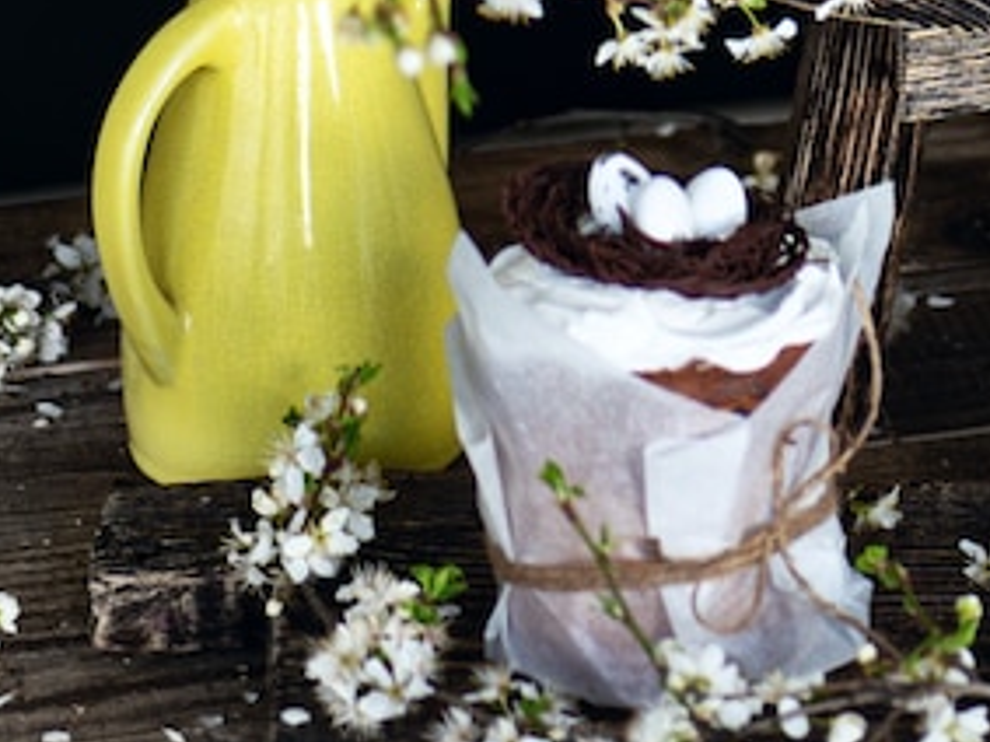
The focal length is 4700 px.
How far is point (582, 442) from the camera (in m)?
1.373
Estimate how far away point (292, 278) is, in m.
1.540
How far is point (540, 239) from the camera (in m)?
1.395
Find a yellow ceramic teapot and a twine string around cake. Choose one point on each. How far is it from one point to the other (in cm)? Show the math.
Yellow ceramic teapot: at (281, 197), depth ≈ 153.5 cm
Twine string around cake: at (753, 540), depth ≈ 139.2 cm
Difference in the image plane ≈ 18.0 cm
Depth difference = 153.5 - 139.2 = 14.3 cm
Total distance = sqrt(difference in the image plane^2 + depth difference^2) = sqrt(18.0^2 + 14.3^2) = 23.0 cm
